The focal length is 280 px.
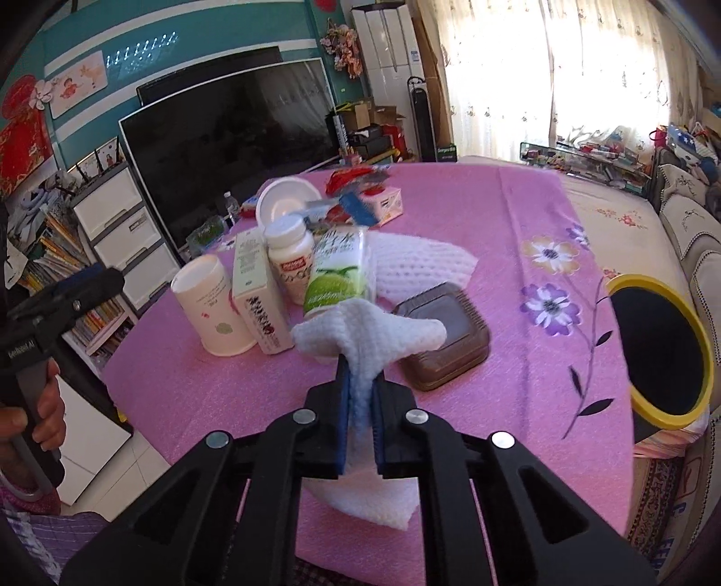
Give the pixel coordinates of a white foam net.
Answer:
[419, 266]

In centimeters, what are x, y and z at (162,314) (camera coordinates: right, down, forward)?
(-28.8, 2.9, 33.4)

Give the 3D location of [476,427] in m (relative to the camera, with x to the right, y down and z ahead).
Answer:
(0.079, 0.088, 0.157)

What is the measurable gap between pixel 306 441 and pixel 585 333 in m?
0.24

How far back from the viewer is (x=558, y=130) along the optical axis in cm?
172.6

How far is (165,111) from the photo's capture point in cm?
93.3

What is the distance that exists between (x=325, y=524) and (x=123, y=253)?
1308mm

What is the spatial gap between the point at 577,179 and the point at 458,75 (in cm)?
146.1

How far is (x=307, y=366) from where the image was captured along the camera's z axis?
0.23 meters

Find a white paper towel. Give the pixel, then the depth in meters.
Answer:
(370,336), 0.108 meters

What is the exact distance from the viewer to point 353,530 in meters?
0.12

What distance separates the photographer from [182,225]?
1.26 metres

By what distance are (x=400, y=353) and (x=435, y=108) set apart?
9.089 ft

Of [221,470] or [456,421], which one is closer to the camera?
[221,470]

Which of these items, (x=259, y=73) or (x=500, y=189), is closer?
(x=500, y=189)

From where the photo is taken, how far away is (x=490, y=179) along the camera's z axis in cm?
39.4

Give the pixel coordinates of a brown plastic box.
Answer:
[444,341]

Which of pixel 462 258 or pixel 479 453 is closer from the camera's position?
pixel 479 453

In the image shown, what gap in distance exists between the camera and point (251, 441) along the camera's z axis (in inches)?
2.67

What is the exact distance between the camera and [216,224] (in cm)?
129.9
